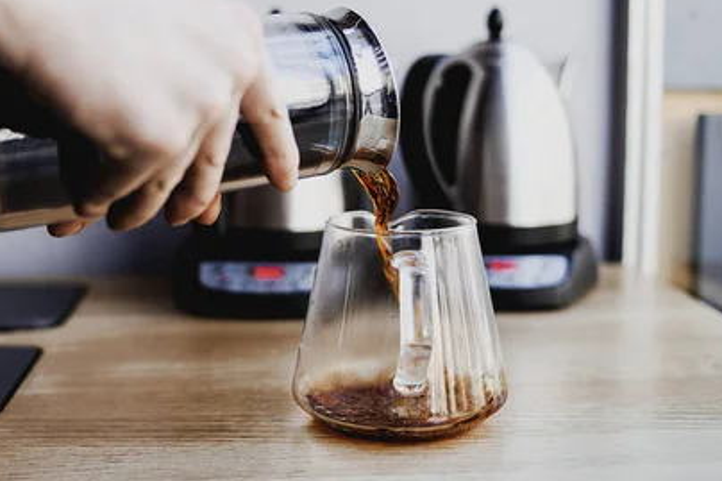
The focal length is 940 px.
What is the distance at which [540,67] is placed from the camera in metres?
1.02

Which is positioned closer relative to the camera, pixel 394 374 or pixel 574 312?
pixel 394 374

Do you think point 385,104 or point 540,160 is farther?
point 540,160

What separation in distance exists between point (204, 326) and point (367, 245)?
0.37 metres

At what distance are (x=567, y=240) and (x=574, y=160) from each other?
90 mm

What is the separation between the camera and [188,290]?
1012 millimetres

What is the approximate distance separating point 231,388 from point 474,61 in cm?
45

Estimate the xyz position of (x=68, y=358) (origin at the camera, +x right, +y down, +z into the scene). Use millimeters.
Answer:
(-274, 111, 867)

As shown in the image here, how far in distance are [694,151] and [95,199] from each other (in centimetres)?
88

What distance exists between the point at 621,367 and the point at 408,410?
26 centimetres

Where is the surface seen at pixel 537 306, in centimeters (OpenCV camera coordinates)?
(18, 7, 101)

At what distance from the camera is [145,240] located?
1.23m

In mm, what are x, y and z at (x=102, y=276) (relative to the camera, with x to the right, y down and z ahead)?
(-343, 48, 1228)

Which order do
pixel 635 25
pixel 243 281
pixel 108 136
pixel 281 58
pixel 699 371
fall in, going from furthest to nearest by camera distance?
pixel 635 25
pixel 243 281
pixel 699 371
pixel 281 58
pixel 108 136

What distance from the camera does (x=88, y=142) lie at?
0.52 meters

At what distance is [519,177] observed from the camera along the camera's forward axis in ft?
3.32

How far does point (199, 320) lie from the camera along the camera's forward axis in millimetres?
1003

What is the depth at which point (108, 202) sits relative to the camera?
0.54 m

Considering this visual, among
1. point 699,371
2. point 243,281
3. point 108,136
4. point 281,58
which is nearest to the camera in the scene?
point 108,136

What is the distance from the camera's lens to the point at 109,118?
472 millimetres

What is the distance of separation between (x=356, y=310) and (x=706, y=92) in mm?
673

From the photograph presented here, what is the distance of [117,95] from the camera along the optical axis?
0.47 m
